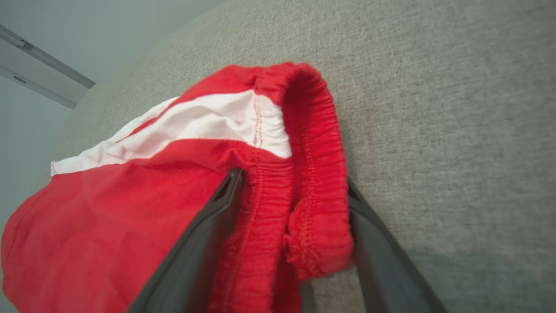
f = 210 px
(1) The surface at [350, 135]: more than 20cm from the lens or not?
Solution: no
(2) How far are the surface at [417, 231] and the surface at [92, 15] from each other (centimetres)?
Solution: 81cm
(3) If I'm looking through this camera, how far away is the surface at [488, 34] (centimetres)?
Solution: 8cm
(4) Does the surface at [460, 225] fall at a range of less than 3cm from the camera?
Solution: no
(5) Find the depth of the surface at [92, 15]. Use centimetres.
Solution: 53cm
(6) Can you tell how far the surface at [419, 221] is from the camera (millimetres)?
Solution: 72mm
